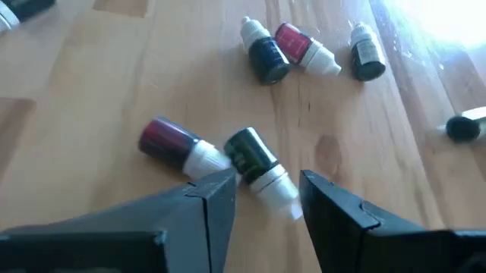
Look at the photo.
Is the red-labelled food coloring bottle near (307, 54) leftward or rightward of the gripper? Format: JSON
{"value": "right"}
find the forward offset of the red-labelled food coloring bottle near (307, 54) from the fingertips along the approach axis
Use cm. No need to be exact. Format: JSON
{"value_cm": 7}
